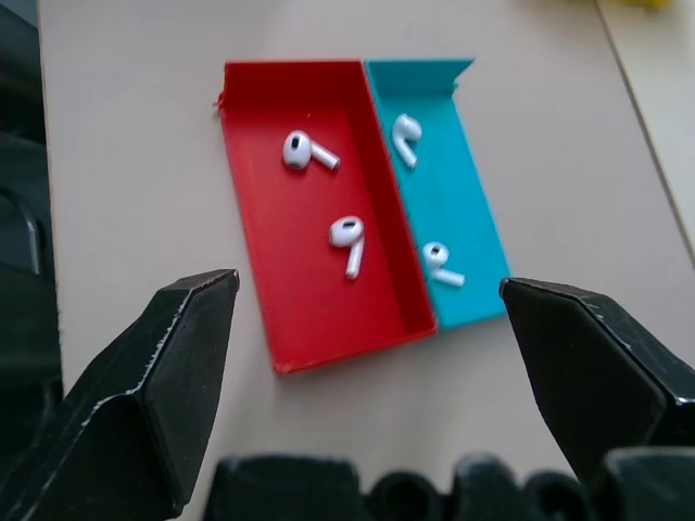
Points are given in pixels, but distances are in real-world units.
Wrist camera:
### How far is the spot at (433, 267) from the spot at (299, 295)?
Close to 7.4cm.

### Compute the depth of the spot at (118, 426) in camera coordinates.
Maybe 5.7cm.

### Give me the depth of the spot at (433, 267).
Estimated at 23.1cm.

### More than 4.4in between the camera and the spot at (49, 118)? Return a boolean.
true

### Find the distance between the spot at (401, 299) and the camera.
Maybe 22.1cm.

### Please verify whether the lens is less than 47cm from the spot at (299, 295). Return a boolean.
true

